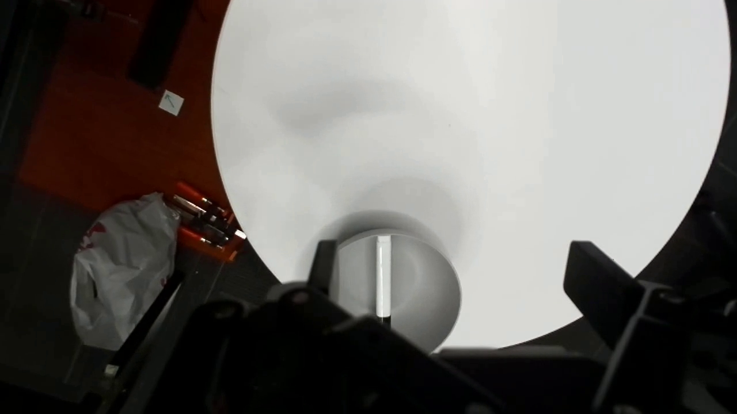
Point (295, 81) and the round white desk at (576, 144) sit about 13.2 inches from each other.
From the lens, point (137, 38) is about 42.0 inches away.
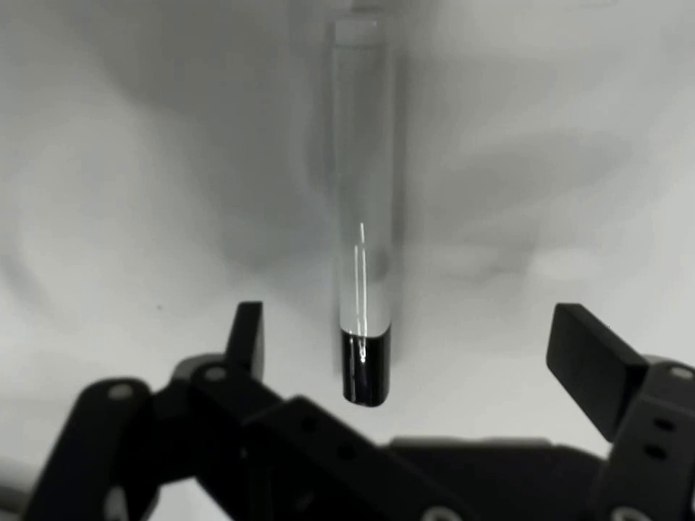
The marker at (363, 181) and point (55, 102) sit about 4.0 inches from each other.
From the lens, the marker at (363, 181) is about 7.0 inches away.
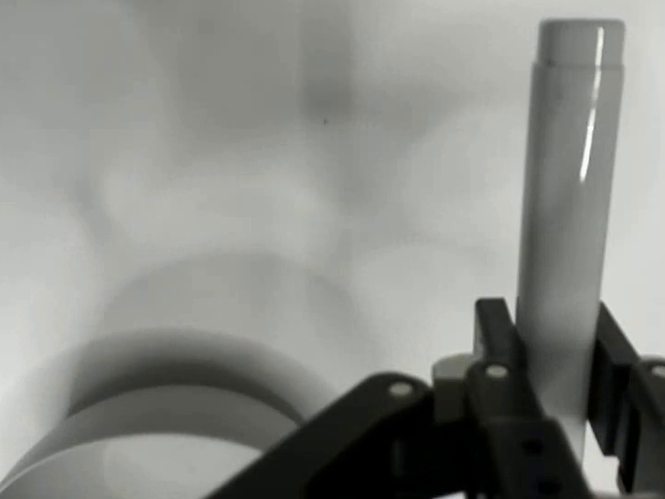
Point (445, 69) and point (173, 237) sit about 5.5 inches from each other.
From the lens, point (408, 178) is about 11.9 inches away.
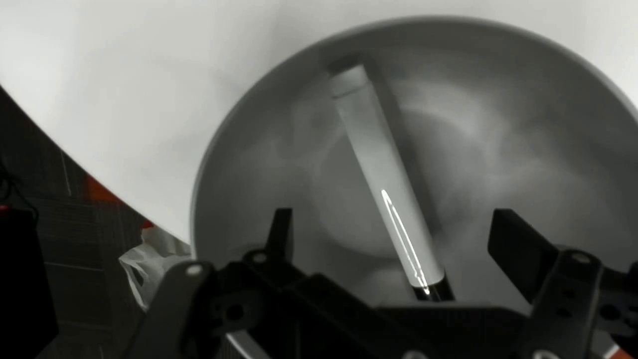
Point (466, 312) and point (435, 274) sit about 3.4 inches from each other.
From the lens, point (466, 312) is about 3.7 inches away.
